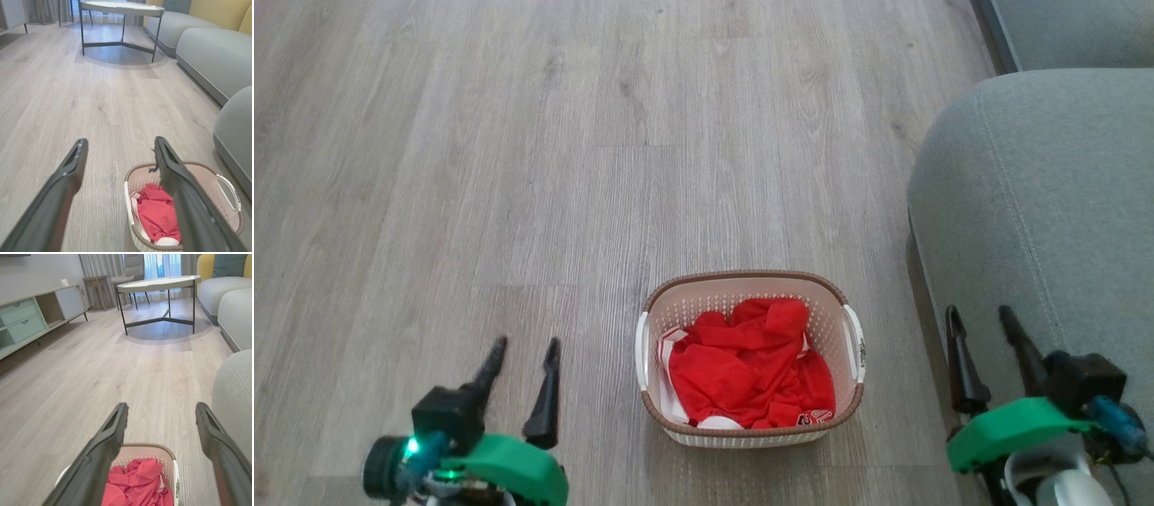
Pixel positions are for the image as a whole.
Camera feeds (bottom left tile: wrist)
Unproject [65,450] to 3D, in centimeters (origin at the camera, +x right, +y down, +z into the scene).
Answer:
(-24.4, 29.1, 77.8)

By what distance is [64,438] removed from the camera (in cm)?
84.0

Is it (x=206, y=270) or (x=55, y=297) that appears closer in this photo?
(x=55, y=297)

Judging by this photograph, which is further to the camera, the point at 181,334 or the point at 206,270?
the point at 206,270

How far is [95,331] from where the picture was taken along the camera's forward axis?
2290 mm

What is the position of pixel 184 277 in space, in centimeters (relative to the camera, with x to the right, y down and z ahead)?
(64.8, -115.6, 184.7)

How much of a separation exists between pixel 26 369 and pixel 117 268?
2.955 meters

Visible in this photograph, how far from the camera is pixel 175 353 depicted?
130.3 centimetres

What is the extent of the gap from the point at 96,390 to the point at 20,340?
101.5 centimetres

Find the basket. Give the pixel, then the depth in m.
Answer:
(166,459), 0.477 m

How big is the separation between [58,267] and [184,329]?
2578mm

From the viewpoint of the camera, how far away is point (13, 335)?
5.347 feet

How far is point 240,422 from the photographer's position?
337mm

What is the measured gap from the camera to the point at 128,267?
129.02 inches

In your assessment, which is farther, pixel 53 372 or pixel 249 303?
pixel 53 372

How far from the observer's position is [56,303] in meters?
2.175

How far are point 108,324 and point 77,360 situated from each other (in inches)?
42.39

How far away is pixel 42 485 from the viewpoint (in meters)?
0.668

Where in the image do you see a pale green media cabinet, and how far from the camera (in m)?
(0, 327), 1.566 m
